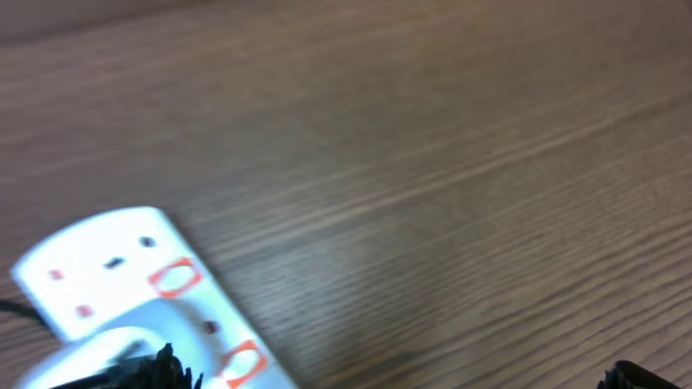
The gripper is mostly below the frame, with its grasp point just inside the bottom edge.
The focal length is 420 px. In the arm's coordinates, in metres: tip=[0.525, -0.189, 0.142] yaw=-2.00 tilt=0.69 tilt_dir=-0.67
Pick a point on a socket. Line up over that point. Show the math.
Socket: pixel (140, 288)
Spot straight below the gripper: (354, 349)
Gap right in the picture ≈ -0.107 m
Gap up in the picture ≈ 0.029 m
Picture right, in the arm's axes = (cos(yaw), sin(yaw)) = (cos(-2.00), sin(-2.00)) = (-0.416, -0.909)
Picture up, in the arm's axes = (-sin(yaw), cos(yaw)) = (0.909, -0.416)
Move = gap right × picture right + gap up × picture up = -0.107 × (-0.416, -0.909) + 0.029 × (0.909, -0.416) = (0.071, 0.085) m
Goal = tip + move = (0.525, -0.189) + (0.071, 0.085) = (0.596, -0.104) m
Distance to move = √(0.071² + 0.085²) = 0.111 m
Already lined up (within 0.02 m)? 0.111 ≥ 0.02, so no
